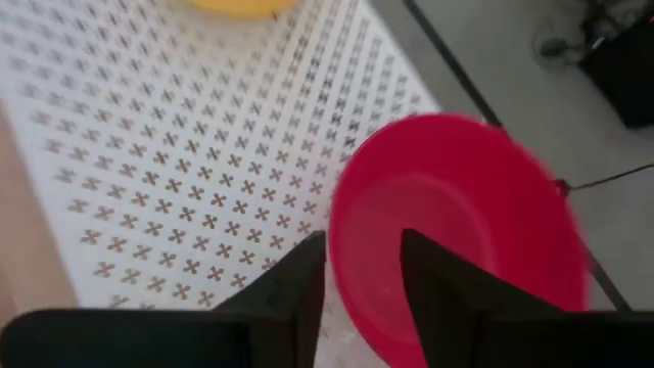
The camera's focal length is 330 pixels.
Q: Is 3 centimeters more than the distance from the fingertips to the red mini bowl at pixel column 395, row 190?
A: No.
